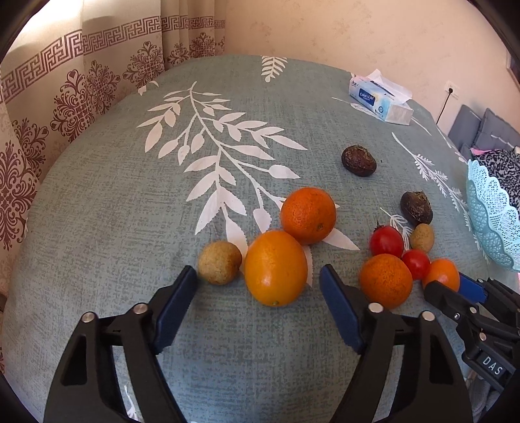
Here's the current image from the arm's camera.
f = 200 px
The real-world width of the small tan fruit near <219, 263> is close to 2.4 cm.
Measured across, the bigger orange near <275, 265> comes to 3.4 cm.
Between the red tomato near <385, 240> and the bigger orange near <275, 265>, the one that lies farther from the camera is the red tomato.
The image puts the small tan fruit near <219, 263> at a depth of 10.7 cm.
